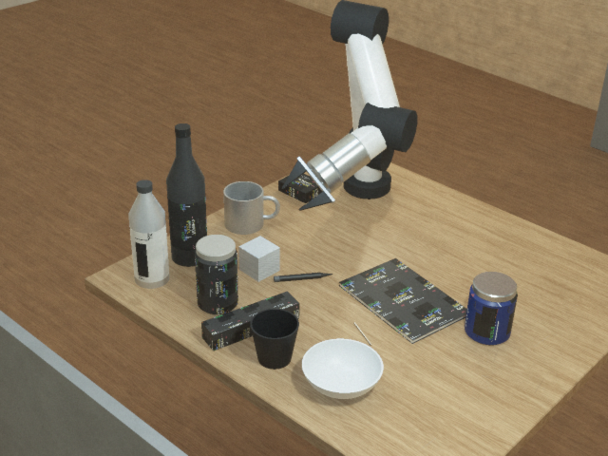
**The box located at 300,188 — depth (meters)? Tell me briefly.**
Looking through the camera, the box located at 300,188 is about 2.12 m away.

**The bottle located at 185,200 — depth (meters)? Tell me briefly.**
Looking through the camera, the bottle located at 185,200 is about 1.81 m away.

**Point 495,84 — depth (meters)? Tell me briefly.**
Looking through the camera, point 495,84 is about 4.20 m away.

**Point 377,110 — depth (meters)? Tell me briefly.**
Looking through the camera, point 377,110 is about 1.80 m away.

